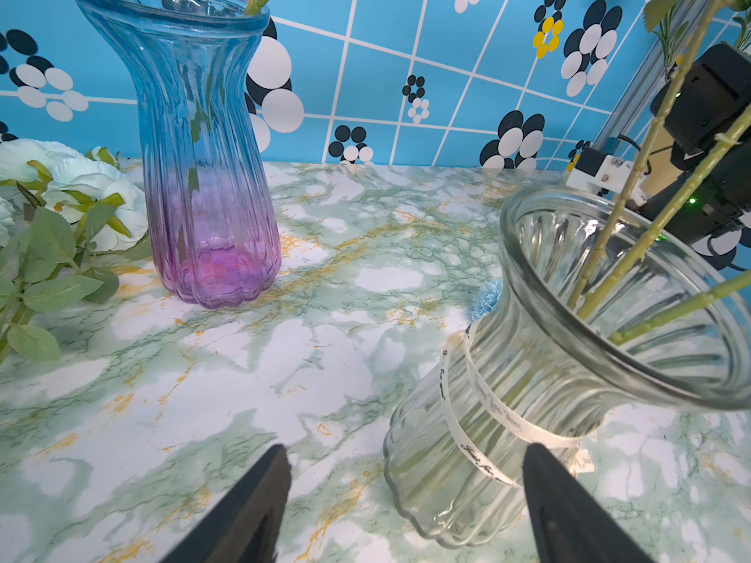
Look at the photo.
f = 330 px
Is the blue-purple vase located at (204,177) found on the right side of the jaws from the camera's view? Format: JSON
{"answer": false}
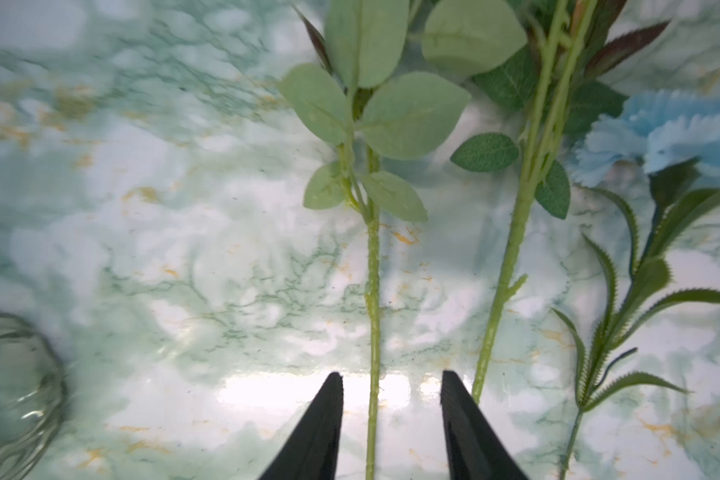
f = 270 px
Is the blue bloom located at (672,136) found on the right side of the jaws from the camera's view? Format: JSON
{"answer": true}
